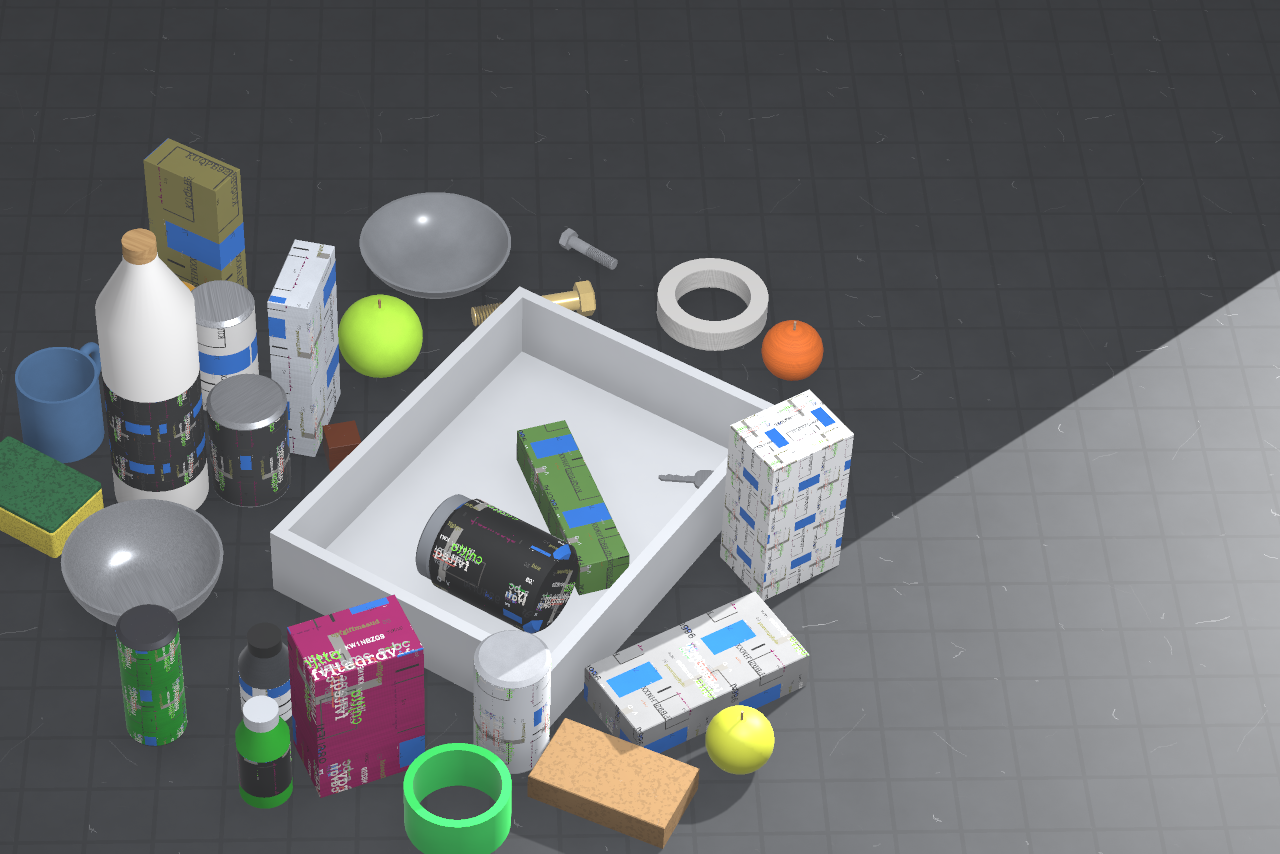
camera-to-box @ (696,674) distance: 2.91 m
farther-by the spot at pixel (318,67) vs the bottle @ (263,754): 0.77 m
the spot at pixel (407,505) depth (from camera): 3.10 m
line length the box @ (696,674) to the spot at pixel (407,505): 0.36 m
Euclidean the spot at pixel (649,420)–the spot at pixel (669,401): 0.03 m
